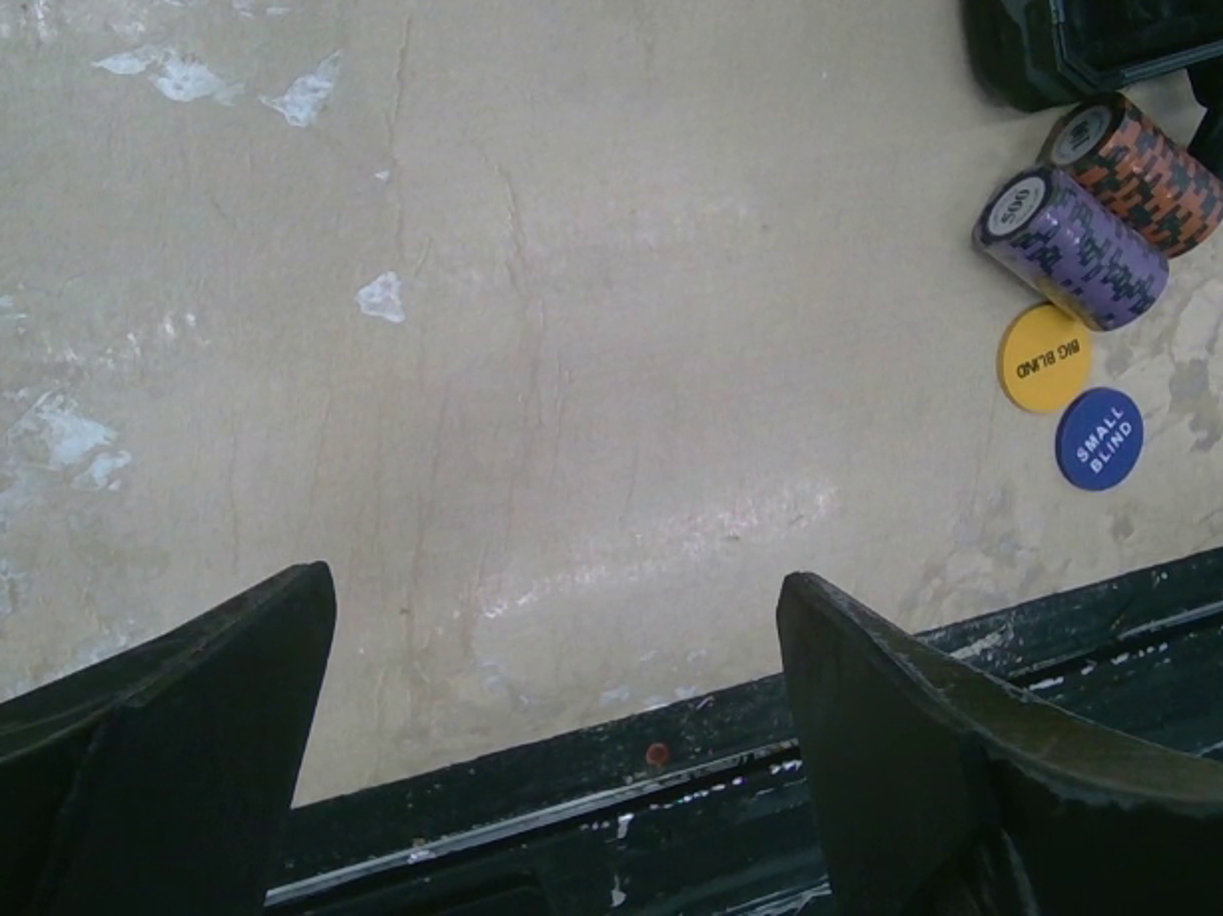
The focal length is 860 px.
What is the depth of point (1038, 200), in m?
0.333
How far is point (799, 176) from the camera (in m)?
0.339
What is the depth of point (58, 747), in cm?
7.3
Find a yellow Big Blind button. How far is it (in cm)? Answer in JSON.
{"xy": [1044, 358], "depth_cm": 38.0}
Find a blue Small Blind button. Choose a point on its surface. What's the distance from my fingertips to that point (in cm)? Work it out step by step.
Where the fingertips would meet: at (554, 583), depth ≈ 14.8 cm
Blue Small Blind button: at (1098, 440), depth ≈ 39.5 cm
Forward = object depth - fingertip depth = 39.5 - 14.8 = 24.7 cm
Right of the fingertips ≈ 23.9 cm
Down from the fingertips ≈ -2.5 cm
Distance = sqrt(forward^2 + right^2 + down^2) = sqrt(24.7^2 + 23.9^2 + (-2.5)^2) = 34.5 cm
